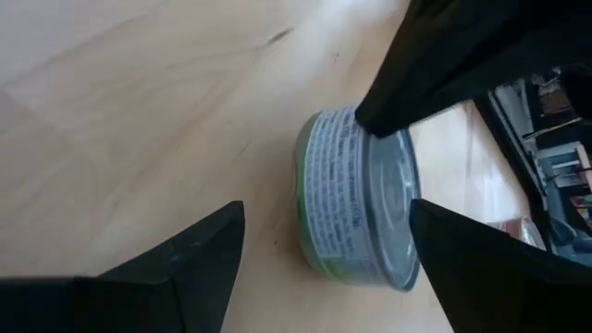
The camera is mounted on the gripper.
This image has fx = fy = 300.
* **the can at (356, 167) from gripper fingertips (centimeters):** 2.2
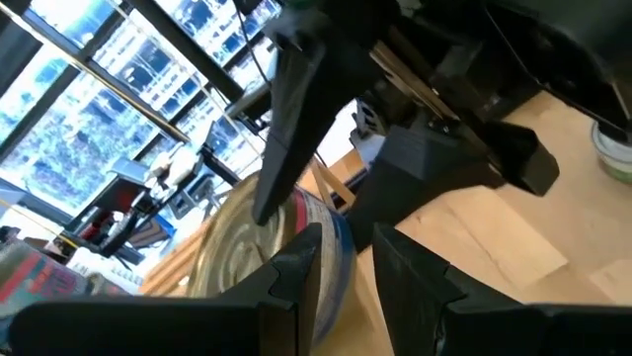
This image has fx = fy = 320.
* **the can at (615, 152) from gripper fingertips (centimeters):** 27.1
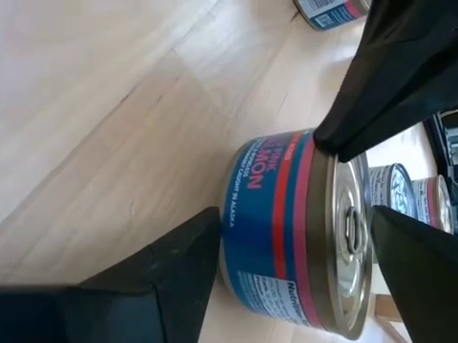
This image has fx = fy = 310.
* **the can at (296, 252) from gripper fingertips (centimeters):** 1.0
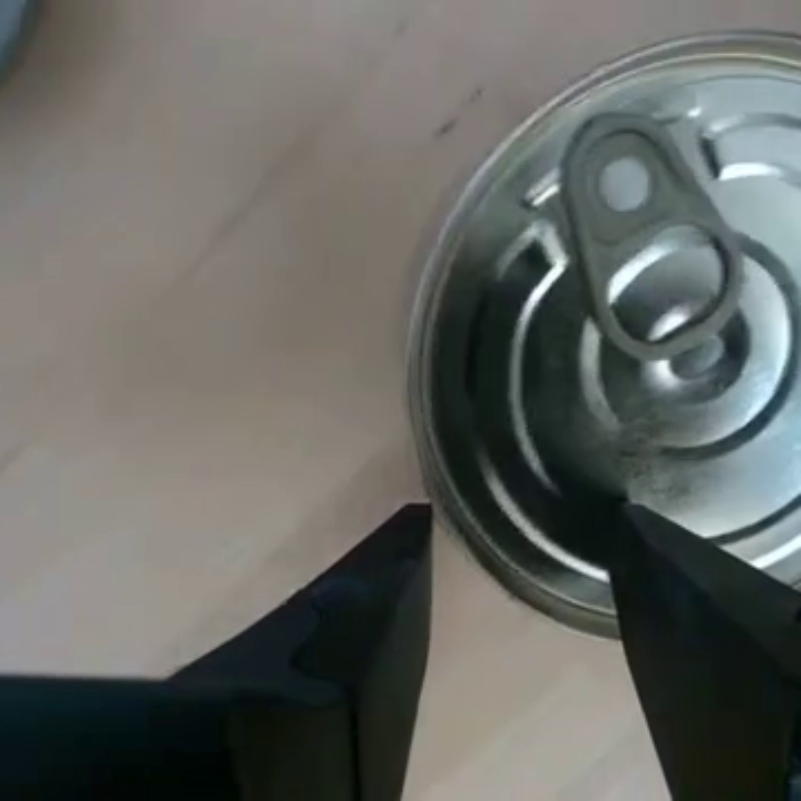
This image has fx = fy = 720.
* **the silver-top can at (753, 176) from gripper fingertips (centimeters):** 7.1
